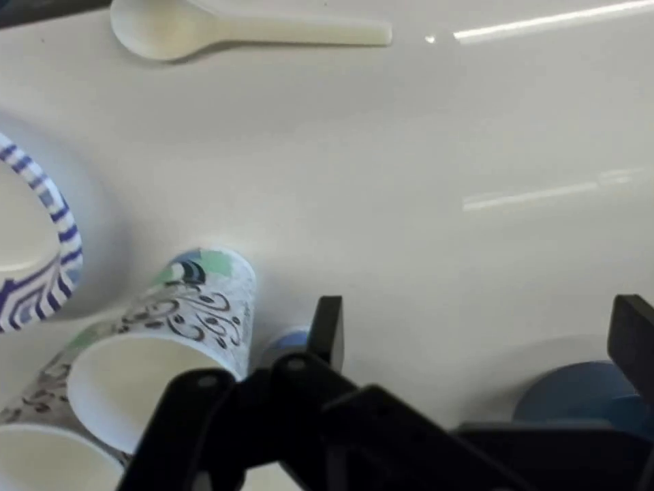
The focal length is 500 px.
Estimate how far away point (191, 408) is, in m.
0.10
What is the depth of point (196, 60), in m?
0.28
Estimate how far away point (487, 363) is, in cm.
41.5
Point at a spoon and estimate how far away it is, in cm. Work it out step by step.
Location: (163, 28)
Opposite edges: (113, 30), (391, 30)
Apparent size = 391 − 113 = 278 px
True size ≈ 14.9 cm
Distance from the camera = focal length × true size ÷ apparent size = 500 × 14.9 ÷ 278 = 26.8 cm
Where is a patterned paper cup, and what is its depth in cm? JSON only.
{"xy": [184, 331], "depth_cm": 25.0}
